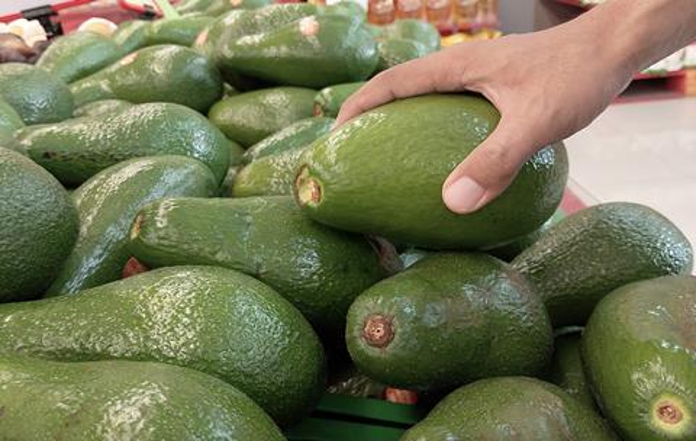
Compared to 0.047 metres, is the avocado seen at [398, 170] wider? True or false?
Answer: true
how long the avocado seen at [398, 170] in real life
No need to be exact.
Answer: 0.16 metres
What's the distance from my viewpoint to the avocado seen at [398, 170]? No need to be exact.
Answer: 0.71 metres
